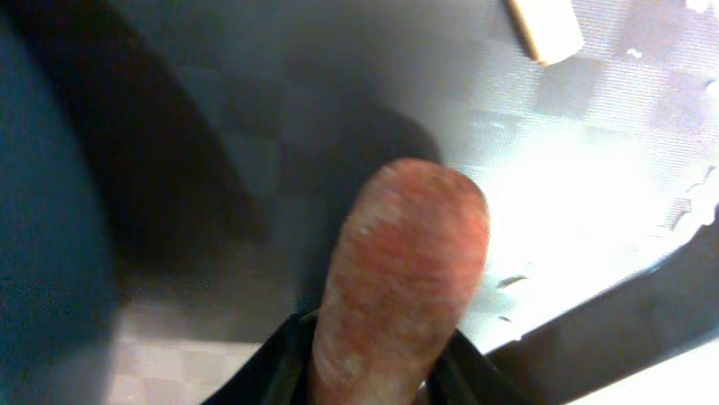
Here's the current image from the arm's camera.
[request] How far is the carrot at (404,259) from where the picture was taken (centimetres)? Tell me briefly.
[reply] The depth of the carrot at (404,259) is 6.3 centimeters.
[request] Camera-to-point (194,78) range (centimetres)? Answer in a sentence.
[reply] The estimated depth of point (194,78) from the camera is 7.3 centimeters.
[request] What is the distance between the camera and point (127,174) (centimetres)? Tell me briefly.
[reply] Point (127,174) appears at a camera distance of 8.1 centimeters.
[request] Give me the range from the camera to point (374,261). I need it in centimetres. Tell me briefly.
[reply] Point (374,261) is at a depth of 6.4 centimeters.
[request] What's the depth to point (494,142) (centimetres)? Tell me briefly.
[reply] Point (494,142) is at a depth of 7.7 centimeters.
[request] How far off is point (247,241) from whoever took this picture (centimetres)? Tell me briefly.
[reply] The image puts point (247,241) at a depth of 8.7 centimeters.
